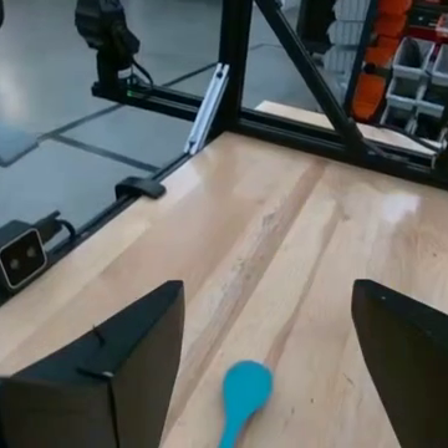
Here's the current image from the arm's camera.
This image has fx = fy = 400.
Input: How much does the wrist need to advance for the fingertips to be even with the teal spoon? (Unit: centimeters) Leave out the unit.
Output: 13.8
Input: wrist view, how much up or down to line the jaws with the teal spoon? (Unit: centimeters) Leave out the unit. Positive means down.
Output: 16.1
